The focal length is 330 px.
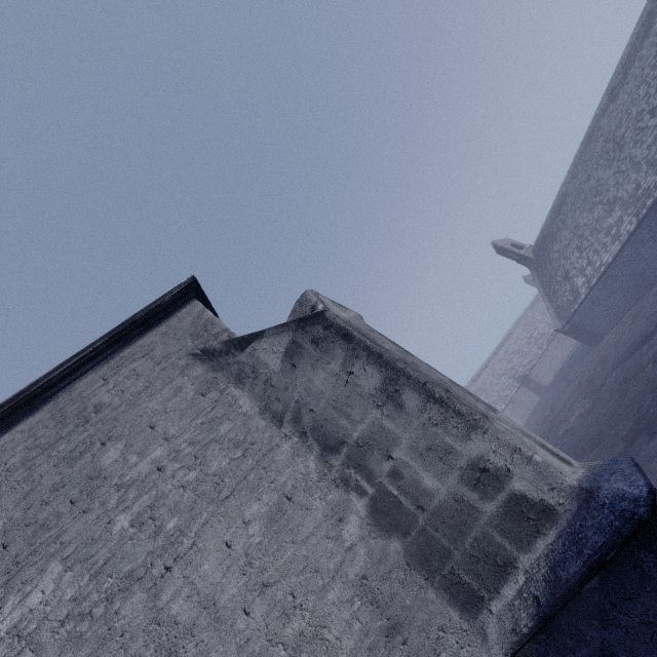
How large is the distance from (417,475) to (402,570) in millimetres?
796

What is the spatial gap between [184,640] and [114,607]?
718 mm

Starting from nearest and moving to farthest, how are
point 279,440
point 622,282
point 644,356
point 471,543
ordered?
point 471,543 → point 279,440 → point 644,356 → point 622,282

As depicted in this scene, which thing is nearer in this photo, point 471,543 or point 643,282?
point 471,543

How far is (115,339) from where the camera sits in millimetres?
4512

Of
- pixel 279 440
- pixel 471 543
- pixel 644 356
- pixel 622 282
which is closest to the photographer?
pixel 471 543

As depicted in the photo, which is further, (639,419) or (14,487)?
(639,419)

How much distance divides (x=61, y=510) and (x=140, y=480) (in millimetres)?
816

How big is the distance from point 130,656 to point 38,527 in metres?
1.63

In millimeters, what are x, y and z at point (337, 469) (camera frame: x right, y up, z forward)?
(85, -1383, 3219)

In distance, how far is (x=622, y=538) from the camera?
188 centimetres

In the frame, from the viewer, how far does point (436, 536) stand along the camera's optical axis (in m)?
2.66

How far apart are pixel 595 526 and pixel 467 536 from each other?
864 millimetres

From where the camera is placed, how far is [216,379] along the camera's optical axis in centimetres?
410

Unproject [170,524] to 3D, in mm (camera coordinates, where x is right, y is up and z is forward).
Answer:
(-1523, -1891, 3176)

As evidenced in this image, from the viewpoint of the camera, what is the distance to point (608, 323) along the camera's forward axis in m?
26.8

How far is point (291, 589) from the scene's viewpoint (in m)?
2.76

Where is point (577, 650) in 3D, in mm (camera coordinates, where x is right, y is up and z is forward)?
(1559, -2015, 2057)

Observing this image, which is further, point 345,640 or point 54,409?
point 54,409

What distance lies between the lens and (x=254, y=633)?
8.59 ft

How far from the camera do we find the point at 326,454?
10.8ft

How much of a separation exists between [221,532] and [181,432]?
1183 millimetres

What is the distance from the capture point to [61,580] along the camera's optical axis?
301cm
